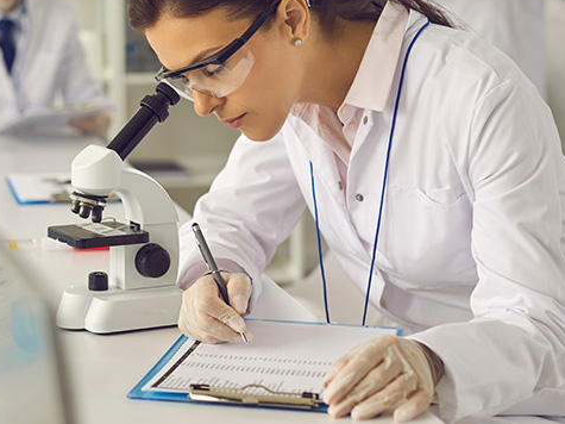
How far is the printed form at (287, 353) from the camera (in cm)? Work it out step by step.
Edges: (142, 389), (400, 330)
Physical size ≈ 30.0 cm
Apparent size = sqrt((400 - 142)^2 + (389 - 330)^2) = 265 px
Focal length ≈ 900 px
Distance = focal length * physical size / apparent size = 900 * 30.0 / 265 = 101.9 cm
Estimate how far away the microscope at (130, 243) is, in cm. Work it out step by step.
Edges: (158, 84), (160, 328)
Physical size ≈ 31.9 cm
Apparent size = sqrt((160 - 158)^2 + (328 - 84)^2) = 244 px
Distance = focal length * physical size / apparent size = 900 * 31.9 / 244 = 117.7 cm
